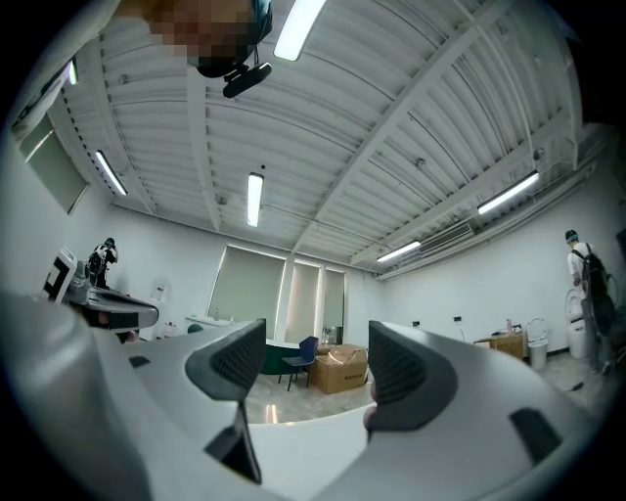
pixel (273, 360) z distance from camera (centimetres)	229
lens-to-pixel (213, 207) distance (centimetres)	250
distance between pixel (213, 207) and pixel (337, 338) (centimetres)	444
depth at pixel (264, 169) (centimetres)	190
